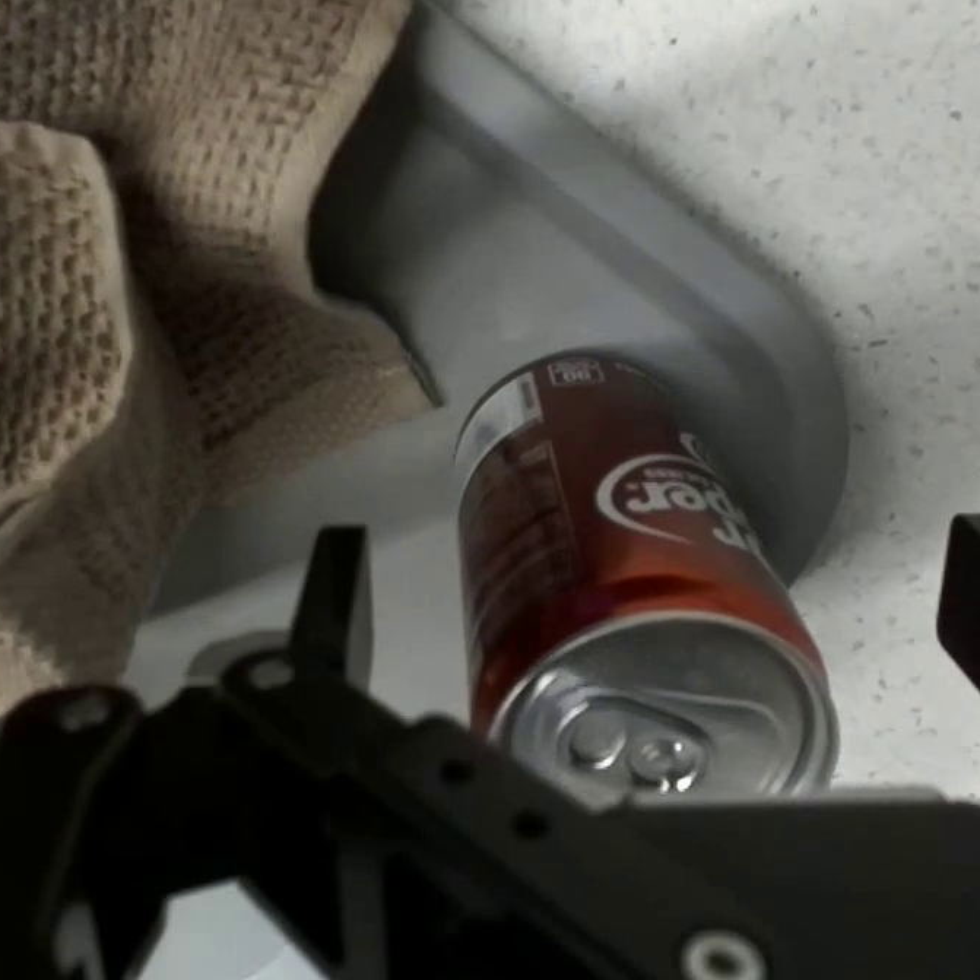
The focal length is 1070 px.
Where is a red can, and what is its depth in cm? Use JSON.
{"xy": [652, 693], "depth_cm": 15.9}
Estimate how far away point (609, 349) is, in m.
0.244
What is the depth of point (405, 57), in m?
0.200
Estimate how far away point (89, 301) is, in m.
0.206
